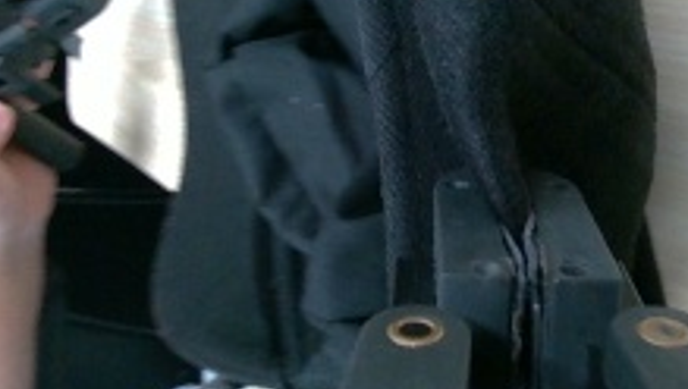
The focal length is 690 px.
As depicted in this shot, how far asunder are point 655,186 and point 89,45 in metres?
0.507

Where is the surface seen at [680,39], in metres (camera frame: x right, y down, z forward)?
(0.093, -0.043, 0.178)

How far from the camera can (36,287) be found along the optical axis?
0.504m

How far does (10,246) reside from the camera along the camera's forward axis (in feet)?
1.546

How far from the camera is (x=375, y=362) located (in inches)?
2.62

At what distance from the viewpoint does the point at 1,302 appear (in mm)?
481

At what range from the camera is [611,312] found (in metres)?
0.074

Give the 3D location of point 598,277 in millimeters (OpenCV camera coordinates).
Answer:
(28, 9, 74)

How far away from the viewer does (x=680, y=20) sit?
0.583ft

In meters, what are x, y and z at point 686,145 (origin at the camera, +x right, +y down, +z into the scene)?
(0.096, -0.014, 0.180)

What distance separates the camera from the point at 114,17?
53.5 cm

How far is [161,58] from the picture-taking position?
47.0 cm

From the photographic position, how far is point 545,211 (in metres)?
0.091
